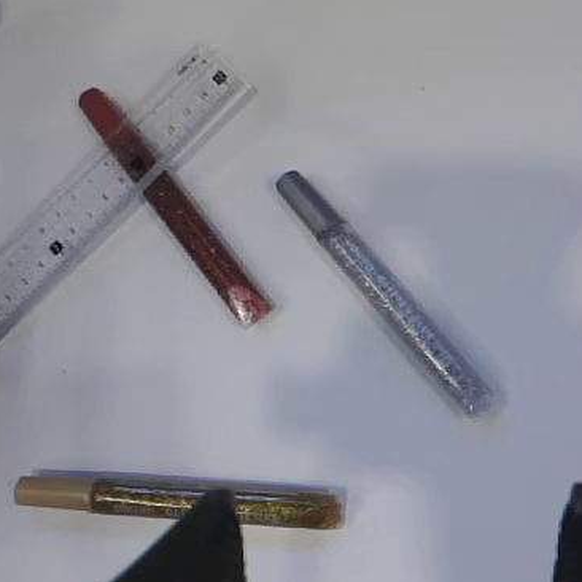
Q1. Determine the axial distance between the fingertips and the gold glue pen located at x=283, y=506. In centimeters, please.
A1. About 14.7 centimeters

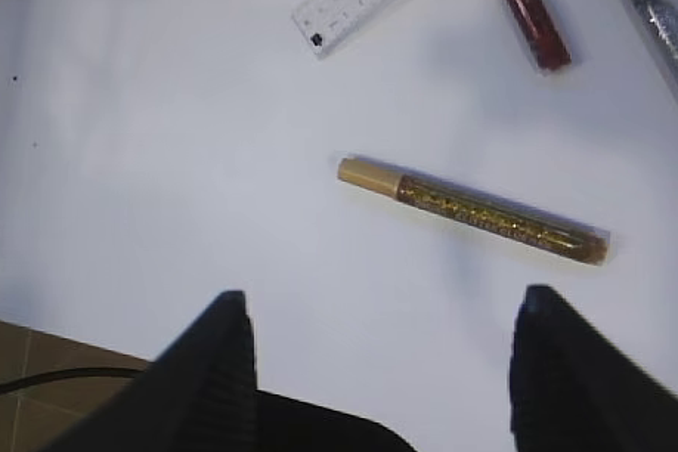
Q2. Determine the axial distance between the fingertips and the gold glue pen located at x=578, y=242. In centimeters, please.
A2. About 17.4 centimeters

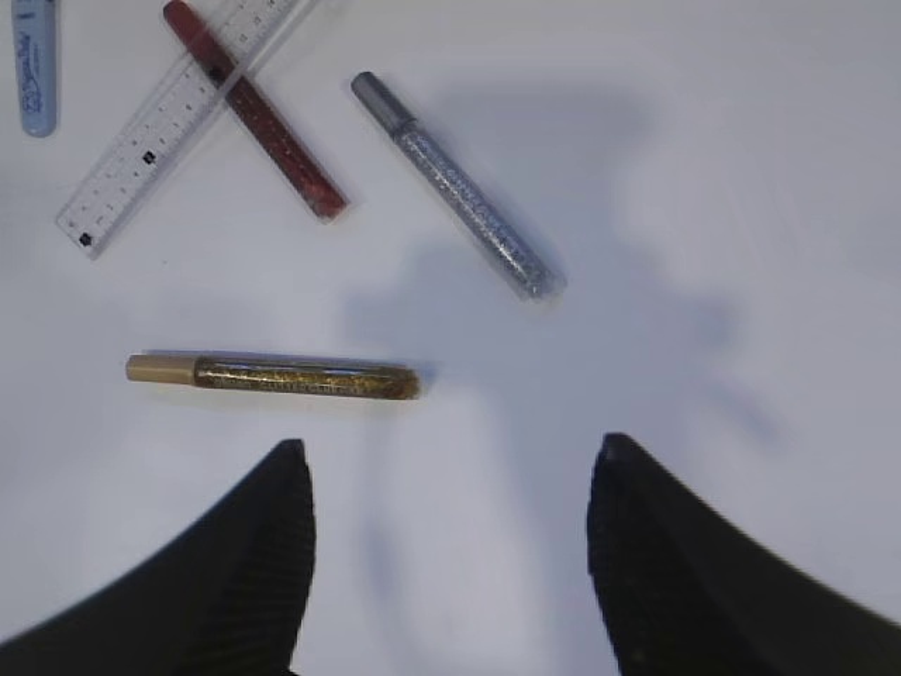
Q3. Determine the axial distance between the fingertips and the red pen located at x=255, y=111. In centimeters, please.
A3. About 22.6 centimeters

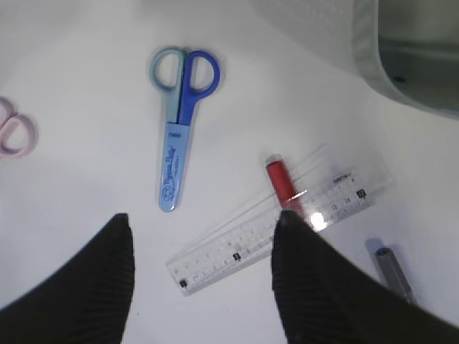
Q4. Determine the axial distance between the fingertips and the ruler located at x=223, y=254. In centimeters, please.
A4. About 13.6 centimeters

